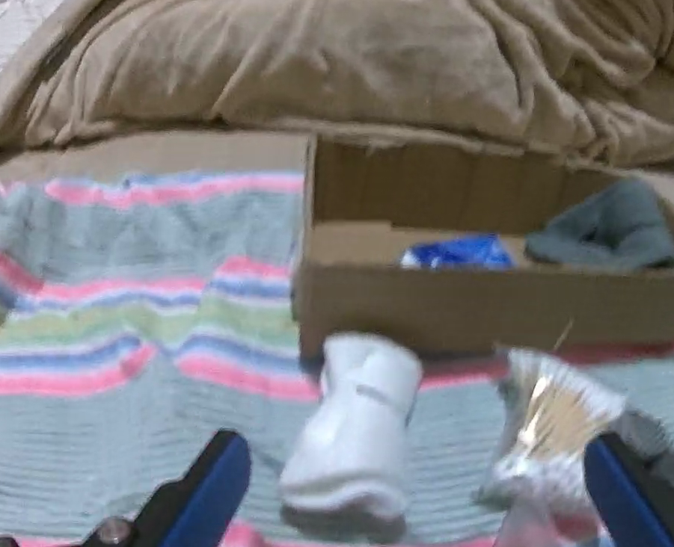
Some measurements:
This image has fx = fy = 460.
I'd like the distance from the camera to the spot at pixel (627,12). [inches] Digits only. 16.5
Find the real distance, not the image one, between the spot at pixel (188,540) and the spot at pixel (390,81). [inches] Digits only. 18.2
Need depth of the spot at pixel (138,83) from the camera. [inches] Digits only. 17.1
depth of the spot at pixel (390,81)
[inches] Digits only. 17.9
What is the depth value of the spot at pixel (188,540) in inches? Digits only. 3.0
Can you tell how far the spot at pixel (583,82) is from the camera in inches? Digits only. 18.9
